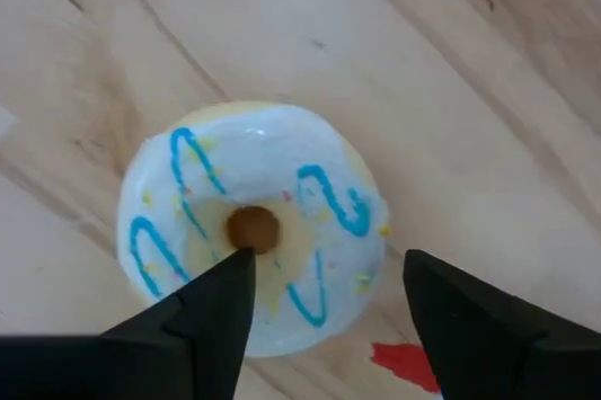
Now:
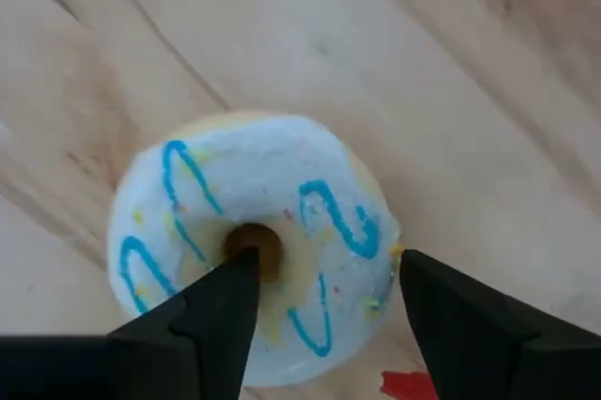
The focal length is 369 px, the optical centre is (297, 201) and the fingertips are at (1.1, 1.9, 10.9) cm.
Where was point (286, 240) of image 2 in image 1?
[285, 219]
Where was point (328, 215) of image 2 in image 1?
[323, 197]
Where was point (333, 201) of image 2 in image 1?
[328, 183]
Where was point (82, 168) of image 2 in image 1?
[87, 154]
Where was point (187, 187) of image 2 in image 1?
[193, 171]
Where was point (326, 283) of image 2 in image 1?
[322, 259]
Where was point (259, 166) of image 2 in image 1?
[261, 151]
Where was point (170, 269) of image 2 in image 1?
[177, 247]
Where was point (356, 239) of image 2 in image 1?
[349, 219]
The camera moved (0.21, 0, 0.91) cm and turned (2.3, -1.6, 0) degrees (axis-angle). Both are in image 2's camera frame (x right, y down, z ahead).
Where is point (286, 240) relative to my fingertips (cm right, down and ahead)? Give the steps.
Match in image 1: (285, 219)
Lens distortion: small
Corrected for the turn = (285, 219) rotated by (-2.3, 1.6, 0) degrees = (295, 234)
Shift in x = 295 − 286 = 9 px, too small to triangulate
Depth by eye ≈ 9.9 cm
Right of the camera = (x − centre x) × depth ÷ focal length = (286 − 297) × 9.9 ÷ 369 = -0.3 cm
Down from the camera = (y − centre y) × depth ÷ focal length = (240 − 201) × 9.9 ÷ 369 = 1.0 cm
From the fingertips = (right, down, depth) − fingertips = (-0.3, 1.0, 9.9) − (1.1, 1.9, 10.9) = (-1.4, -0.9, -1.0) cm
Between the fingers? maybe
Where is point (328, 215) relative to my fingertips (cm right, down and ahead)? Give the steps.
Match in image 1: (323, 197)
Lens distortion: small
Corrected for the turn = (323, 197) rotated by (-2.3, 1.6, 0) degrees = (333, 212)
Shift in x = 333 − 328 = 5 px, too small to triangulate
Depth by eye ≈ 9.5 cm
Right of the camera = (x − centre x) × depth ÷ focal length = (328 − 297) × 9.5 ÷ 369 = 0.8 cm
Down from the camera = (y − centre y) × depth ÷ focal length = (215 − 201) × 9.5 ÷ 369 = 0.4 cm
From the fingertips = (right, down, depth) − fingertips = (0.8, 0.4, 9.5) − (1.1, 1.9, 10.9) = (-0.3, -1.5, -1.4) cm
Between the fingers? no
